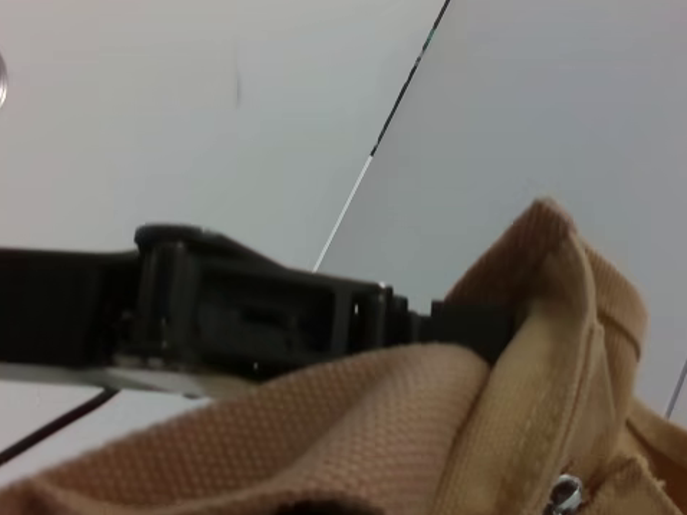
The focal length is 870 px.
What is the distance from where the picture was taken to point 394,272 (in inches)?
31.88

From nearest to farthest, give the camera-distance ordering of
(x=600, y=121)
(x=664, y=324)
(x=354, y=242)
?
1. (x=664, y=324)
2. (x=600, y=121)
3. (x=354, y=242)

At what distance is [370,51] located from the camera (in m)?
0.885

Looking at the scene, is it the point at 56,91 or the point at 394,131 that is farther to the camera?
the point at 394,131

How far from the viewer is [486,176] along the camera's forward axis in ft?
2.577

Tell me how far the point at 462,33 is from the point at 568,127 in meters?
0.206

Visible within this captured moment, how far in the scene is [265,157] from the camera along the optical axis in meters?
0.829

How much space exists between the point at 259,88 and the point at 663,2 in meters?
0.365

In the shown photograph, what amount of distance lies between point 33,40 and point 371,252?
34.7 centimetres

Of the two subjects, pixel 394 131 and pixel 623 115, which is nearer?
pixel 623 115

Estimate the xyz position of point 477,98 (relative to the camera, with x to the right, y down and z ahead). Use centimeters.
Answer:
(13.0, -15.4, 83.9)

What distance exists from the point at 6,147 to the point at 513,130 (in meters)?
0.428

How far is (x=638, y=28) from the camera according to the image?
29.12 inches

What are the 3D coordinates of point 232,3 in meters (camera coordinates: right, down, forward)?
(-0.100, -0.228, 0.789)

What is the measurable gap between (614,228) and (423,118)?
27.4 cm

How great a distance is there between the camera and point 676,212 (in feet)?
2.113

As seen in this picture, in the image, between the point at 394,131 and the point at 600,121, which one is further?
the point at 394,131

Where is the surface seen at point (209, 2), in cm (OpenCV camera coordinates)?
(-11.8, -22.5, 77.6)

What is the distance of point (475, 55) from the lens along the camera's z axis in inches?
34.19

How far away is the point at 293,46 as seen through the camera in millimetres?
832

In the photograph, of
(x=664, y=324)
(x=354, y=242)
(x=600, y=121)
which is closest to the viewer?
(x=664, y=324)

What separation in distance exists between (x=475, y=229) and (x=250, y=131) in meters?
0.229

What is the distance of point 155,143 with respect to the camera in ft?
2.508
